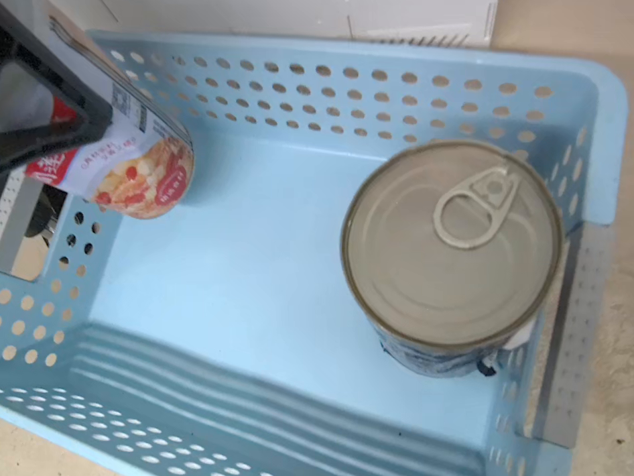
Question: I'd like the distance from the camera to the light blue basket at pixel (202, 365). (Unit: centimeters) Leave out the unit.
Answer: 29

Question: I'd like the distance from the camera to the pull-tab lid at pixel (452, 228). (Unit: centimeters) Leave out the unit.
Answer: 16

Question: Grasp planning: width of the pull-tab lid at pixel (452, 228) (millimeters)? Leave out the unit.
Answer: 73

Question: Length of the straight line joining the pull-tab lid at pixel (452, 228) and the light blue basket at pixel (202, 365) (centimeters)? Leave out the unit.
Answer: 19

